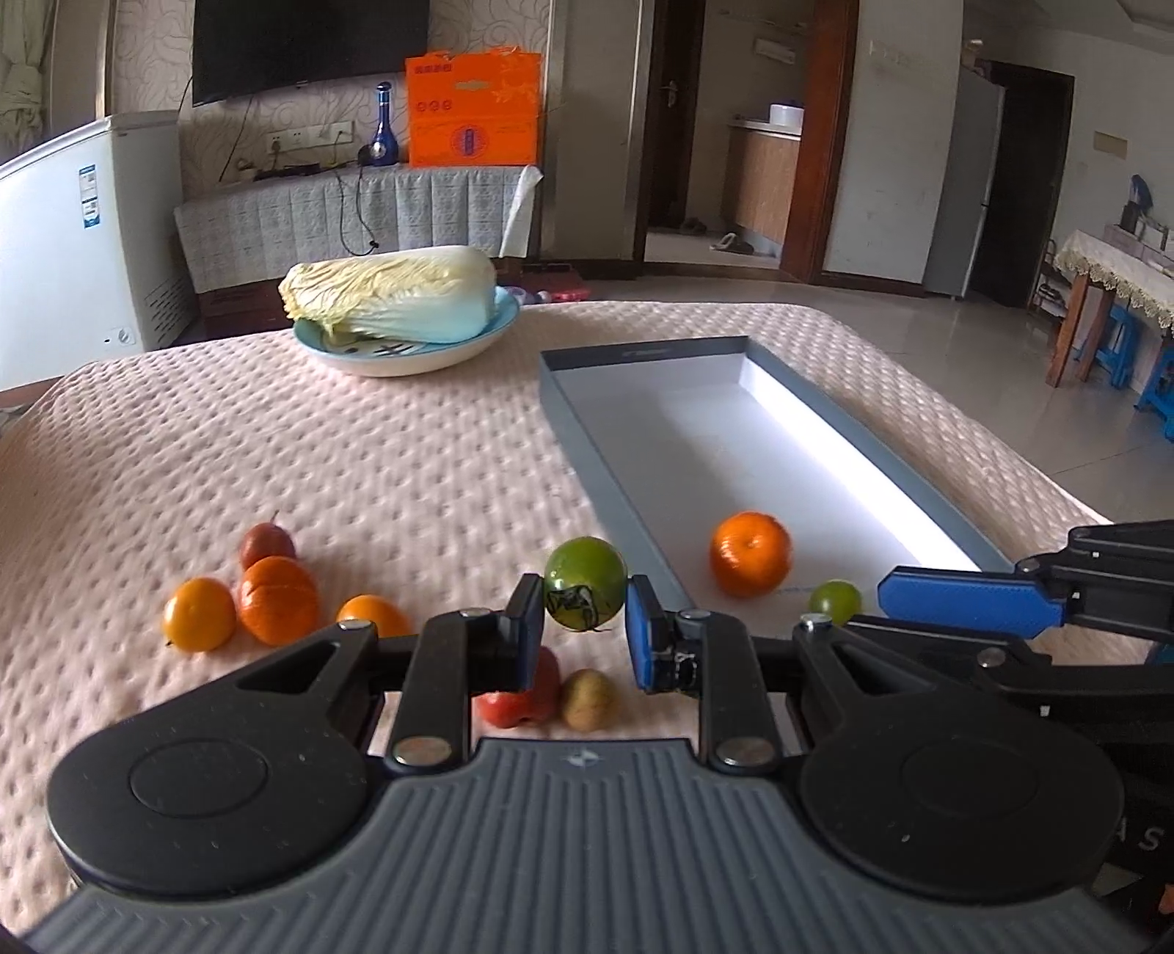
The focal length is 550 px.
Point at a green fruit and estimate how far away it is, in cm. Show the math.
Pixel: (585, 588)
Edge pixels: (585, 536), (585, 630)
Span in pixels = 630 - 536 = 94 px
True span ≈ 2.7 cm
Distance = focal length × true span / span in pixels = 550 × 2.7 / 94 = 15.8 cm
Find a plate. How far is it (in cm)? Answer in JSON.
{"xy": [393, 365], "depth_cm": 38.9}
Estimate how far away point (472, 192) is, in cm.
153.1
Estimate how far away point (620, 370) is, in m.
0.394
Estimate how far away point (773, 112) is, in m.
2.654
